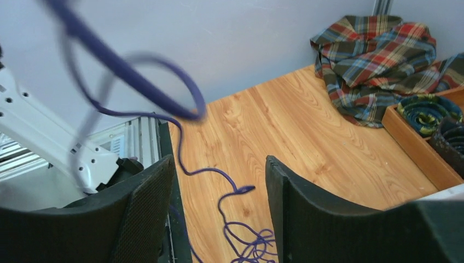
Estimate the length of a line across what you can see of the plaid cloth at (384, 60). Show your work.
True size ≈ 26.5 cm
Edges: (327, 90), (431, 36)
Apparent size = √((431 − 327)² + (90 − 36)²) = 117 px
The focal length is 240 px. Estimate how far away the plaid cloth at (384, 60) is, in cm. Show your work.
Distance = focal length × true size ÷ apparent size = 240 × 26.5 ÷ 117 = 54.4 cm
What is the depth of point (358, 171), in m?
0.442
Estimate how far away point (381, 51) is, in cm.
56.1
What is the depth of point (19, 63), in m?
0.517
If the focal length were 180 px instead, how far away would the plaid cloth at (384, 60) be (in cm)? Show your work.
Distance = focal length × true size ÷ apparent size = 180 × 26.5 ÷ 117 = 40.8 cm
